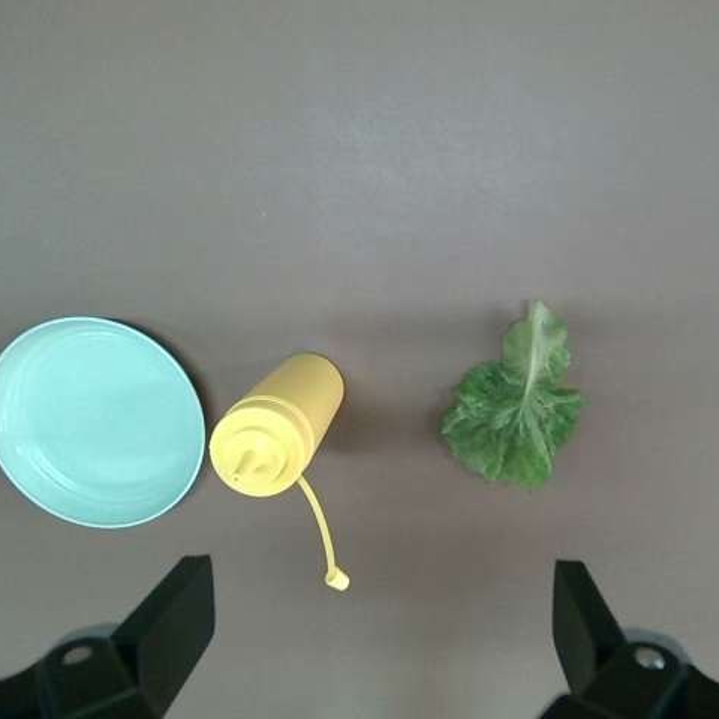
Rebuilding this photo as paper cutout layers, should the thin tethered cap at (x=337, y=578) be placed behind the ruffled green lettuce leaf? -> No.
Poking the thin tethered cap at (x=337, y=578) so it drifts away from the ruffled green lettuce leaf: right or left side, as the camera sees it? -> Right.
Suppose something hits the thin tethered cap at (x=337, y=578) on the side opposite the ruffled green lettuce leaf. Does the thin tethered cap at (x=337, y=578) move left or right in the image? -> Right.
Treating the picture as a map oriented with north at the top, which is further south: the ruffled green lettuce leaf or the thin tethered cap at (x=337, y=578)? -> The thin tethered cap.
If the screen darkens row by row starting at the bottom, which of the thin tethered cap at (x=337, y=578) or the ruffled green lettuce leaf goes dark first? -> The thin tethered cap.
